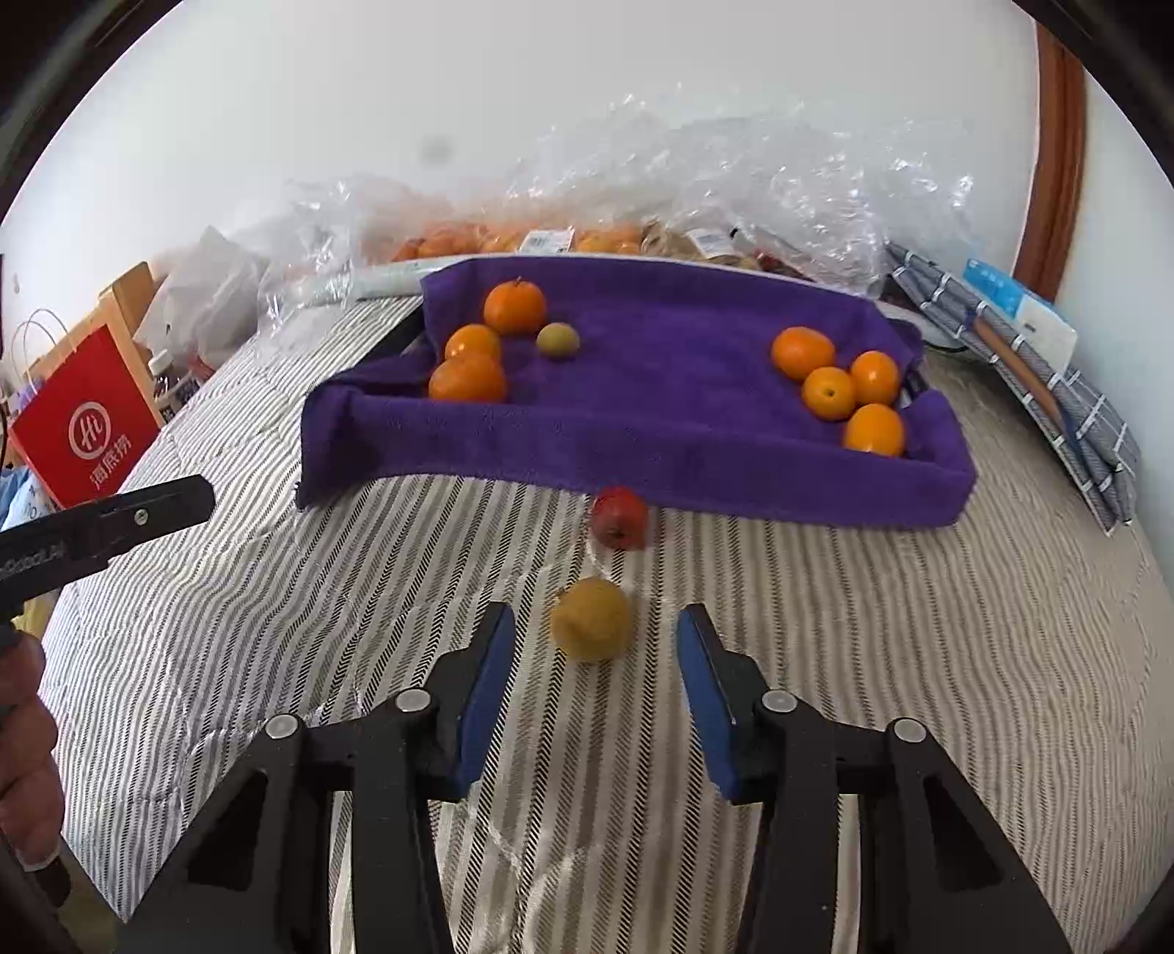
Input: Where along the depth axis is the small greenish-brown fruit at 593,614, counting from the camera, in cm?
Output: around 13.9cm
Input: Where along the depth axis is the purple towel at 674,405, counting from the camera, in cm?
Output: around 23.5cm
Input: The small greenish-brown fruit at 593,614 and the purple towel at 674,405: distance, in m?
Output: around 0.136m
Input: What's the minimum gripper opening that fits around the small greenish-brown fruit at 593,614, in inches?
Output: around 1.0in
